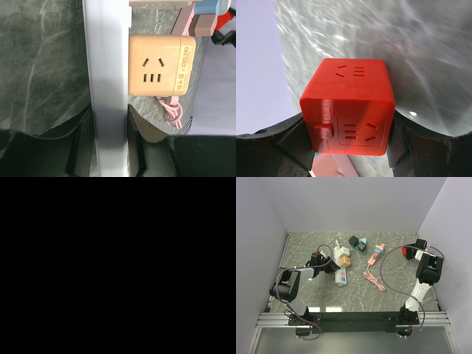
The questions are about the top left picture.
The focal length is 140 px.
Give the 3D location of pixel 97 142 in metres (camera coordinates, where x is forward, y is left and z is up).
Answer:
(0.131, 0.018, -0.048)

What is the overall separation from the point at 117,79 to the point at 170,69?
5.2cm

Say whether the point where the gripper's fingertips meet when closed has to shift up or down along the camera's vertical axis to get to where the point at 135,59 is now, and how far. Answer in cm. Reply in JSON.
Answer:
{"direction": "up", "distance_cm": 4.3}

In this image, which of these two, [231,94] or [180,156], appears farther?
[231,94]

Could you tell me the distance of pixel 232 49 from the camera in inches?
23.52

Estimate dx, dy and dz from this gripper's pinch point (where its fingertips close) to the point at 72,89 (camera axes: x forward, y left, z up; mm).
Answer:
(10, 43, 17)

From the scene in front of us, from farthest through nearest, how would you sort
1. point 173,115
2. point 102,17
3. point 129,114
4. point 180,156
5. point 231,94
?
1. point 231,94
2. point 173,115
3. point 129,114
4. point 102,17
5. point 180,156

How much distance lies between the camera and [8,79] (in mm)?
111

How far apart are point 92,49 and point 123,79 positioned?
0.03 m

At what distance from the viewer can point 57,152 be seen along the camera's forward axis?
2.04 inches

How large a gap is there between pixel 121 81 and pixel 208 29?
0.28 metres

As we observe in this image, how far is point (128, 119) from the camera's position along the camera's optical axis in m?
0.12

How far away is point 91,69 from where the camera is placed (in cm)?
10.6

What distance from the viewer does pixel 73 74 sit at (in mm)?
155

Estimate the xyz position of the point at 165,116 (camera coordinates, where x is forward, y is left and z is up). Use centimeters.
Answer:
(40.8, -13.6, -7.7)

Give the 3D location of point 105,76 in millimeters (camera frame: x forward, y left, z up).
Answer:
(108, 9, 10)

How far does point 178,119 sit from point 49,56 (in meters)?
0.34

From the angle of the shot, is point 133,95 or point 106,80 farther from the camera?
point 133,95

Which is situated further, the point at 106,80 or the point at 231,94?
the point at 231,94

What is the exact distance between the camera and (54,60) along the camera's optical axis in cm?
13.5

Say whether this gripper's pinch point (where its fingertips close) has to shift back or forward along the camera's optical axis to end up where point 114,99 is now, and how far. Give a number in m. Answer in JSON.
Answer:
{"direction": "back", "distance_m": 0.035}

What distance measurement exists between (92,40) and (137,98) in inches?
7.47

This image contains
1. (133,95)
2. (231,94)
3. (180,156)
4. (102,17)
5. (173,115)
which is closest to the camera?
(180,156)

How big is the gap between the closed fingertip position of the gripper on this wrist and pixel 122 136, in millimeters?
34

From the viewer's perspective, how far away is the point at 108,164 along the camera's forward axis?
0.461 ft

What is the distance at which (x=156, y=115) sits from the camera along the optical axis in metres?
0.37

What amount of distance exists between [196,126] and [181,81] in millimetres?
762
